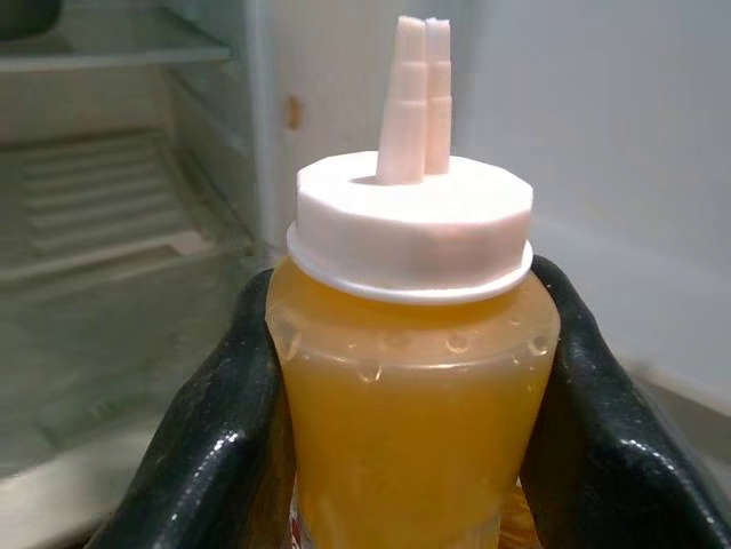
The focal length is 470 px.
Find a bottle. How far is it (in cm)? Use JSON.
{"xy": [412, 323], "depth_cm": 5.9}
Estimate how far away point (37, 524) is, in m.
0.430
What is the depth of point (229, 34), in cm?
31.7
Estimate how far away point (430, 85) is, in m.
0.060
